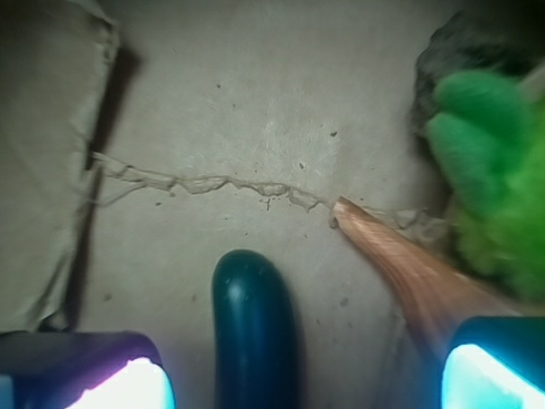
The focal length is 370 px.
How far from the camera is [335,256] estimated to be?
0.367ft

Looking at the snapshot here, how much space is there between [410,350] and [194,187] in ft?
0.274

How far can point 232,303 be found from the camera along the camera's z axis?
0.314 feet

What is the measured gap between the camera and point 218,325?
3.82 inches

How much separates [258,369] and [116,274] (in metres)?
0.055

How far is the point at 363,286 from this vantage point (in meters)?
0.110

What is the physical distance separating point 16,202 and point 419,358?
13.8cm

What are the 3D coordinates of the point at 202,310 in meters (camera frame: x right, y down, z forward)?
(-0.022, 0.033, 0.113)

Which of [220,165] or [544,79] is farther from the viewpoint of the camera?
[220,165]

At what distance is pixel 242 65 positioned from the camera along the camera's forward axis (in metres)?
0.119

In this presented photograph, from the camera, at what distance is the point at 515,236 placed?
0.073 m

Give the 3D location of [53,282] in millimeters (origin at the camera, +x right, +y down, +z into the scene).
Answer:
(-64, 23, 106)

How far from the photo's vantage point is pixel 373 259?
0.355ft

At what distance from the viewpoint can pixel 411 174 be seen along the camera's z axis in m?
0.112

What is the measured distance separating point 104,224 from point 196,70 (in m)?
0.057

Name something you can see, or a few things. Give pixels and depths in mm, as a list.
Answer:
- plastic pickle [252,365]: 92 mm
- orange-tan seashell [404,266]: 100 mm
